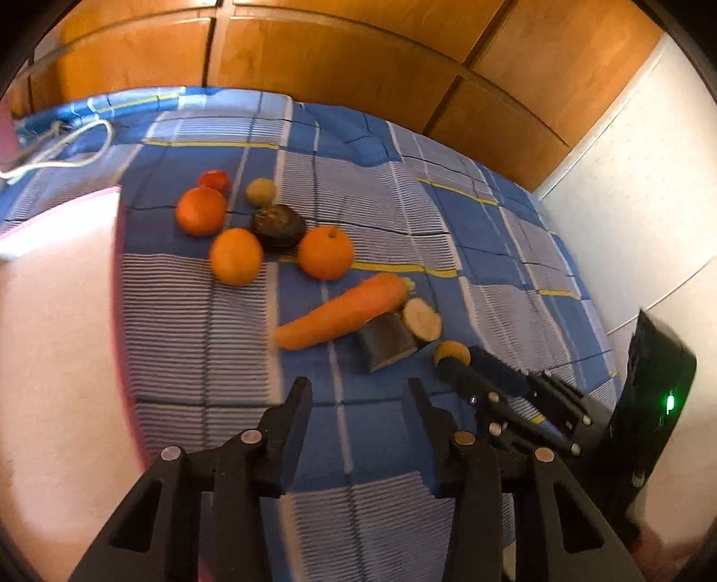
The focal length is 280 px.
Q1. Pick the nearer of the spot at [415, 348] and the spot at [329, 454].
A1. Of the spot at [329, 454] and the spot at [415, 348], the one nearer the lens is the spot at [329, 454].

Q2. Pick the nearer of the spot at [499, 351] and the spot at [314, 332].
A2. Of the spot at [314, 332] and the spot at [499, 351], the one nearer the lens is the spot at [314, 332].

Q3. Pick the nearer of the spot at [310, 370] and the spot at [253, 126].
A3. Of the spot at [253, 126] and the spot at [310, 370], the one nearer the lens is the spot at [310, 370].

